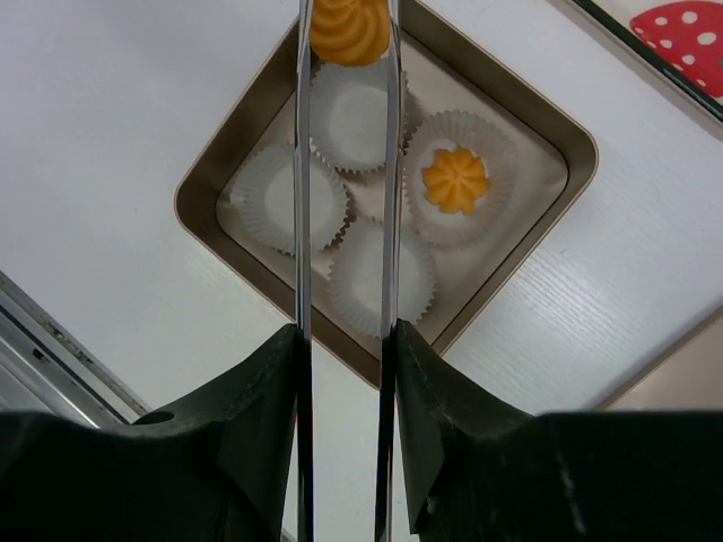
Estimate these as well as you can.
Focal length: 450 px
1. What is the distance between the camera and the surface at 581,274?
28.9 centimetres
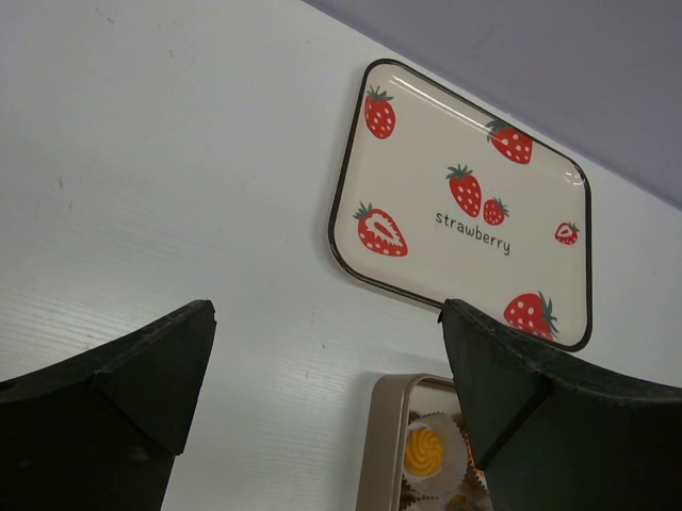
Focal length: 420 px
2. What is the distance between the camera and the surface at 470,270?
45.7 centimetres
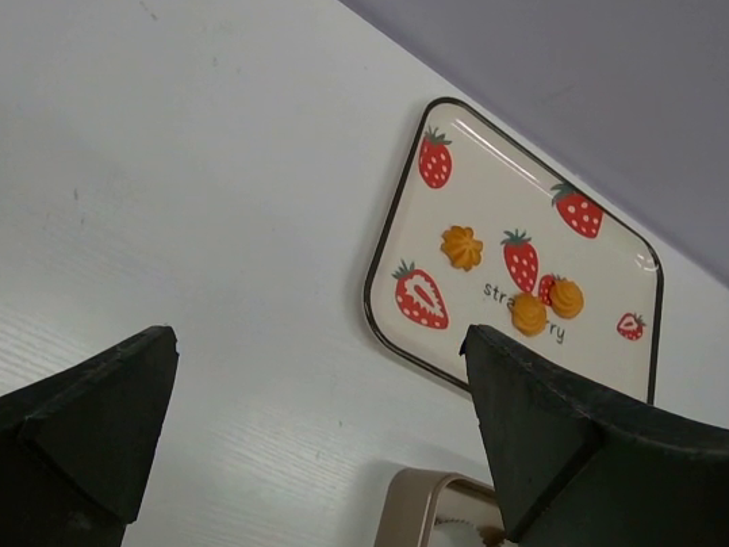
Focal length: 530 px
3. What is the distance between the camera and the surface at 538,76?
51.9 centimetres
